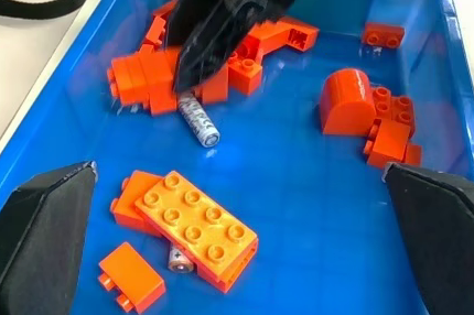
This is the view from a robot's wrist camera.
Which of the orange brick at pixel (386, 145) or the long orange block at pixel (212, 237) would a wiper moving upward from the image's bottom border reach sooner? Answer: the long orange block
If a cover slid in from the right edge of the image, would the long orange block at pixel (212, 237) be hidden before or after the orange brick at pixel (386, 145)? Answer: after
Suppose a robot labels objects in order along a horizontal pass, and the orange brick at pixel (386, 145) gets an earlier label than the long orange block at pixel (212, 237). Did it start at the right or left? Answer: right
